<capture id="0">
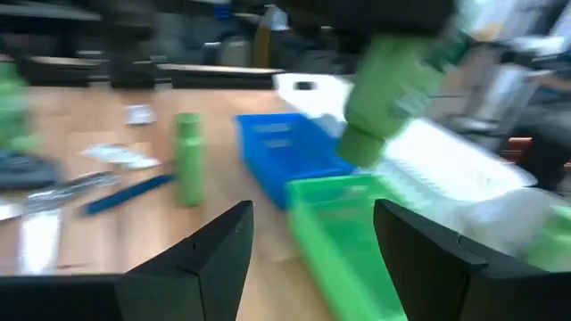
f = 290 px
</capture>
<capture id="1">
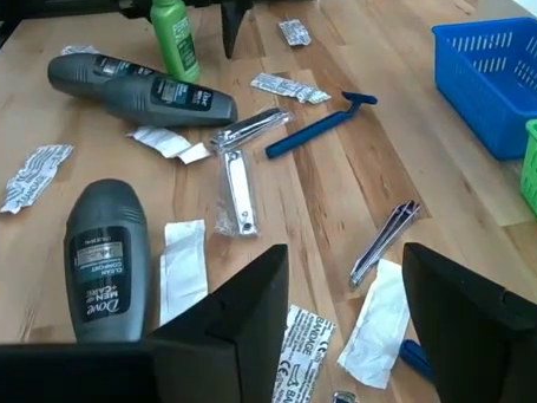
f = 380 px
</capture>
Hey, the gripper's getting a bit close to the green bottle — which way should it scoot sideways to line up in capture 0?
Left.
